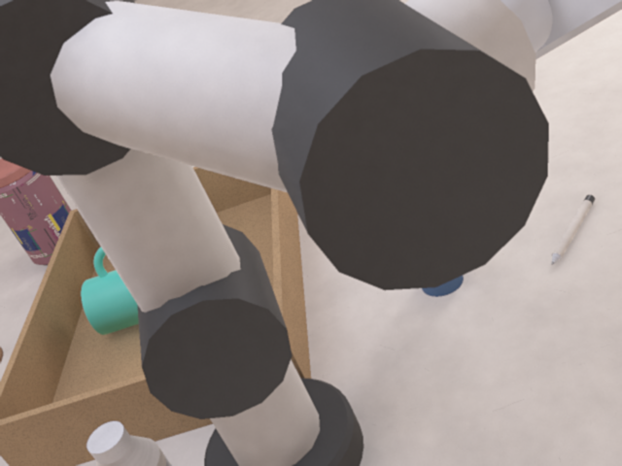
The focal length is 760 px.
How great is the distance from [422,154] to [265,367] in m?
0.28

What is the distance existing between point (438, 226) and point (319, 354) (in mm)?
460

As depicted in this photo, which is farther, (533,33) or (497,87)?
(533,33)

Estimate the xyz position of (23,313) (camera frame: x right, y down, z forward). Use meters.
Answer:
(-0.382, 0.107, 1.013)

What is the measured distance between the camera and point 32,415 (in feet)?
2.28

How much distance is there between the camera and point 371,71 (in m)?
0.26

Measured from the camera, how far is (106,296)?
850 millimetres

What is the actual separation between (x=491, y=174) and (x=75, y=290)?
767 millimetres

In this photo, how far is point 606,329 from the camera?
25.25 inches

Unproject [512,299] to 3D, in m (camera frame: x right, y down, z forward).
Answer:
(0.188, 0.062, 0.710)

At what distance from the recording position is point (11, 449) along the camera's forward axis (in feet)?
2.35

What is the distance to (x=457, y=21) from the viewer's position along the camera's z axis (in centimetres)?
32.6

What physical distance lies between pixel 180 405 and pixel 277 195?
1.276 feet

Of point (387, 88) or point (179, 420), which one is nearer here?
point (387, 88)

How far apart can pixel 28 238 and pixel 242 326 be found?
66.8 centimetres

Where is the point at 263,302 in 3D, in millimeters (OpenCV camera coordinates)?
(-31, 46, 505)

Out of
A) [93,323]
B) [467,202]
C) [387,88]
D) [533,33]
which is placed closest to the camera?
[387,88]

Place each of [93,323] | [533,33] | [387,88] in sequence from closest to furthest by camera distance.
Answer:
[387,88]
[533,33]
[93,323]

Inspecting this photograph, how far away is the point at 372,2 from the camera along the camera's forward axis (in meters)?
0.33

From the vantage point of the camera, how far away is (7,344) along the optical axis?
3.159 ft

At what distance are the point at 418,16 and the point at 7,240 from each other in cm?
106.0

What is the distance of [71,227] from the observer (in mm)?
1008
